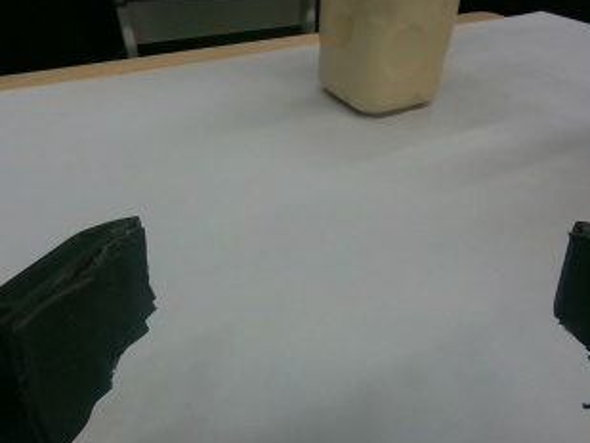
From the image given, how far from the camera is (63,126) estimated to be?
0.30 meters

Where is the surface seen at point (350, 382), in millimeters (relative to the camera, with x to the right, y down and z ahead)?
(21, 61, 156)

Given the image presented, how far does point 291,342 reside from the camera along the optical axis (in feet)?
0.56

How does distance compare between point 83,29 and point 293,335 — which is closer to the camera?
point 293,335

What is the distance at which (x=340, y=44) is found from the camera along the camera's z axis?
1.003 feet

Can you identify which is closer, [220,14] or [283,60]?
[283,60]

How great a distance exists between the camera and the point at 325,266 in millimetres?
202

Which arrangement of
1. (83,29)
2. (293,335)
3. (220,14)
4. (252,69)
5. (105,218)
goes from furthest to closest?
(220,14)
(83,29)
(252,69)
(105,218)
(293,335)

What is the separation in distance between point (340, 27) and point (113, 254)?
274 mm

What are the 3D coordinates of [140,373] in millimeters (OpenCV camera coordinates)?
(-59, 58, 159)

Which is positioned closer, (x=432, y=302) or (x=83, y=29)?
(x=432, y=302)

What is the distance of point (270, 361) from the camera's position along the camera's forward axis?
0.16 meters

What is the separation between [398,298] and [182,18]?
1.71m

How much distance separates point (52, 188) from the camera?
247 mm

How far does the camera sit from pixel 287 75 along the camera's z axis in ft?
1.26

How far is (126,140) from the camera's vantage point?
0.29m

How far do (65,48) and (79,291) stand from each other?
1.75m

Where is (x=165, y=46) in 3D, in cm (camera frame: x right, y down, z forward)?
(-51.1, -69.0, 164.2)

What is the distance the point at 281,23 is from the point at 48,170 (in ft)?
5.67

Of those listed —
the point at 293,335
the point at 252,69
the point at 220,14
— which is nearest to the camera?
the point at 293,335

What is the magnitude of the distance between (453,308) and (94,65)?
0.45 meters

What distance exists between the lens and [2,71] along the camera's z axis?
4.890 ft

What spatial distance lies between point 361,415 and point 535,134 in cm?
26.5
